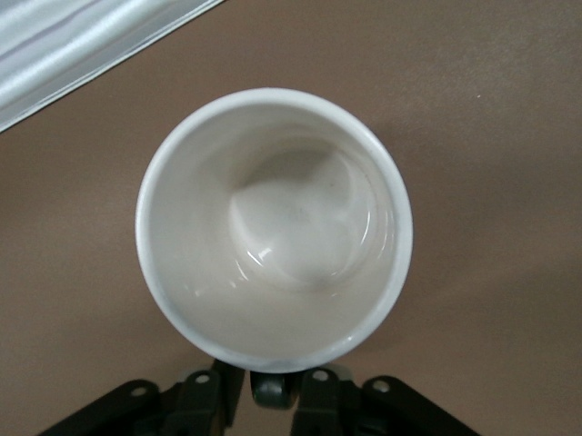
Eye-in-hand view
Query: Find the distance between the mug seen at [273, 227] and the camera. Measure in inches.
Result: Around 7.9 in
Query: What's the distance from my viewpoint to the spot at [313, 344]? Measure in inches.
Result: Around 4.8 in
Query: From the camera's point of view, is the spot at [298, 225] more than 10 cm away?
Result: Yes
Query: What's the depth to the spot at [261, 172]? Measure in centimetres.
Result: Around 20.2 cm
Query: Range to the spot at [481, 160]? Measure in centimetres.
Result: Around 18.2 cm
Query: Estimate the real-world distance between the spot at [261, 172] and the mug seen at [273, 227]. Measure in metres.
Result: Around 0.033 m
